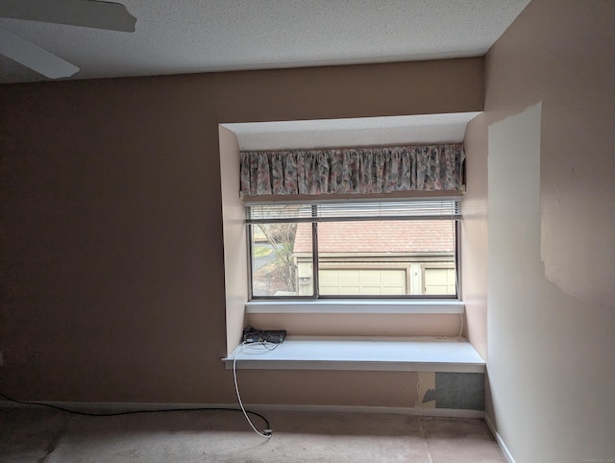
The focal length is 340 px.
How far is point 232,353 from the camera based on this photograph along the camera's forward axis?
2.42 metres

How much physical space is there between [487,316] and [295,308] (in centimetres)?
137

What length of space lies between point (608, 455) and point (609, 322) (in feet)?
1.45

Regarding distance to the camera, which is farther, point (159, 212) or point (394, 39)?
point (159, 212)

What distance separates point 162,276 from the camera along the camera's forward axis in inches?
93.6

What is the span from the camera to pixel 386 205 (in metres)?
2.74

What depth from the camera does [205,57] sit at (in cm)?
206

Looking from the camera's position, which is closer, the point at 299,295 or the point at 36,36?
the point at 36,36

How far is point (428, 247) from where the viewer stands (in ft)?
9.10

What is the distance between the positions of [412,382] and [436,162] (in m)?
1.61

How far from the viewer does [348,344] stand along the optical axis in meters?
2.56

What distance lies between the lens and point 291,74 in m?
2.25

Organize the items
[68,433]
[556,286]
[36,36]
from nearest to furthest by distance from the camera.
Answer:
[556,286] < [36,36] < [68,433]

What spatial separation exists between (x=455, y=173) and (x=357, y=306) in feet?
4.17

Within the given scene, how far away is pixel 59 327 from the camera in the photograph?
8.08 ft

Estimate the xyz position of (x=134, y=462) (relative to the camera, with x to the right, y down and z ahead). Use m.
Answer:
(-0.99, 1.32, 1.93)

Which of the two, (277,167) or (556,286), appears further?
(277,167)

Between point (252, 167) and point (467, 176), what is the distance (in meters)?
1.66

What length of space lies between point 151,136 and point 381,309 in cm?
212

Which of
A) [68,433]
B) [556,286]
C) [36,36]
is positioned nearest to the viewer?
[556,286]

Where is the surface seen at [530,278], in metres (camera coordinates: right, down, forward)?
(1.03, 0.21, 1.55)

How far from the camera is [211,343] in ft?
7.79

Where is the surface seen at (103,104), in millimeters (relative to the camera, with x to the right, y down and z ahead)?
(-1420, -885, 2346)
